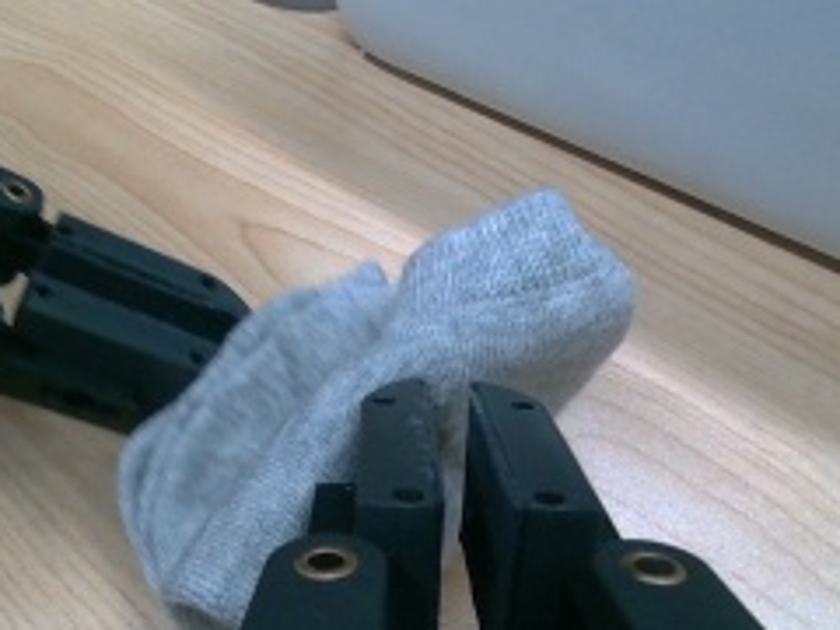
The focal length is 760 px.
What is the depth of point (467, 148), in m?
0.199
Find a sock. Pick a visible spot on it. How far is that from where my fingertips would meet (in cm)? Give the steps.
Where the fingertips would meet: pixel (443, 464), depth ≈ 11.2 cm
Sock: pixel (414, 330), depth ≈ 9.5 cm
Forward = object depth - fingertip depth = 9.5 - 11.2 = -1.7 cm
Right of the fingertips ≈ -0.5 cm
Down from the fingertips ≈ -1.8 cm
Straight-line distance = sqrt(forward^2 + right^2 + down^2) = sqrt((-1.7)^2 + (-0.5)^2 + (-1.8)^2) = 2.5 cm
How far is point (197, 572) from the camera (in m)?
0.094
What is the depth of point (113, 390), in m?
0.134
